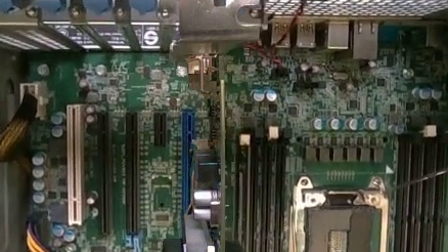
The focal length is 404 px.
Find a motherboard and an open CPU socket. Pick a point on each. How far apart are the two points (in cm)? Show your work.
Motherboard: at (325, 103), depth ≈ 29.8 cm
Open CPU socket: at (345, 231), depth ≈ 30.4 cm
Offset in the image plane ≈ 9.8 cm
Depth offset = 30.4 − 29.8 = 0.6 cm
Total distance = √(offset in the image plane² + depth offset²) = √(9.8² + 0.6²) = 9.8 cm
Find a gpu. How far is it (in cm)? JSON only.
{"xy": [210, 183], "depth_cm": 14.6}
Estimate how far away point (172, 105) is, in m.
0.294
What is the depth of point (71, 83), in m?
0.293
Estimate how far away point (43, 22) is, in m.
0.185
